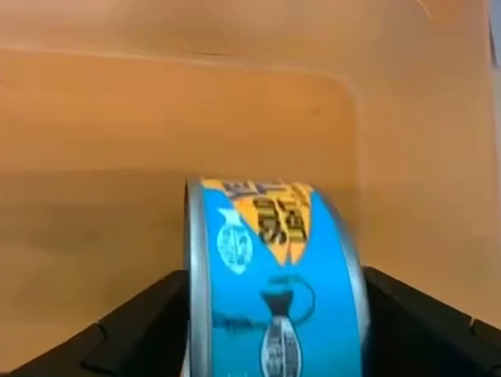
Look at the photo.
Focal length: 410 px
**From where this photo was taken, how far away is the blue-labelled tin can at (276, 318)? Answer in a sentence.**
That's 8.1 centimeters.

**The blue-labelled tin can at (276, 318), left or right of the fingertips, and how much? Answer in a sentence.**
My estimate is 0.4 centimeters to the left.

